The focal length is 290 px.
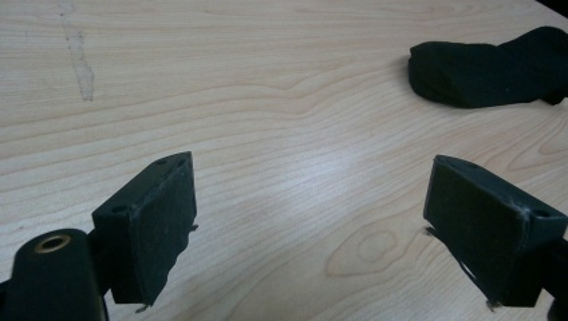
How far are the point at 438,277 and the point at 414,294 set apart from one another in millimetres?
18

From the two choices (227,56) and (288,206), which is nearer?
(288,206)

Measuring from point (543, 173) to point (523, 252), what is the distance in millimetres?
202

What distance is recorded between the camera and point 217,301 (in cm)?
11.4

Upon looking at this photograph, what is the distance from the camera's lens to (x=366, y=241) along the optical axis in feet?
0.47

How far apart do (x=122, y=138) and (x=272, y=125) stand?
0.274 ft

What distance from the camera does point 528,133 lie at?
0.24 m

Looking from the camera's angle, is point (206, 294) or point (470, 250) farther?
point (206, 294)

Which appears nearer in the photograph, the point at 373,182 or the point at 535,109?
the point at 373,182

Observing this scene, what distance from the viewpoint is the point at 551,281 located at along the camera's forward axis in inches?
2.46

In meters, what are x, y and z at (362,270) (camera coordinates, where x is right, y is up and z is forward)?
(0.036, -0.051, 0.135)

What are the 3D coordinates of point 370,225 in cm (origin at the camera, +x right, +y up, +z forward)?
(4.5, -3.4, 15.1)

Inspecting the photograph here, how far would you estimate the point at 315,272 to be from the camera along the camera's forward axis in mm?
130

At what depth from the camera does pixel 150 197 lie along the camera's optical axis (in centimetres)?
7.1

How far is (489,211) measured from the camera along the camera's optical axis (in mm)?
71

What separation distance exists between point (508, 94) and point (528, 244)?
0.27m

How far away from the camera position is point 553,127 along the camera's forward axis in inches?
10.09

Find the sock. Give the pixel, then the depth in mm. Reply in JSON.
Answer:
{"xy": [492, 64], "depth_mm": 284}

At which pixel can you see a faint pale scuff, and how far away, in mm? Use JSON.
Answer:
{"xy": [77, 56], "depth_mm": 181}
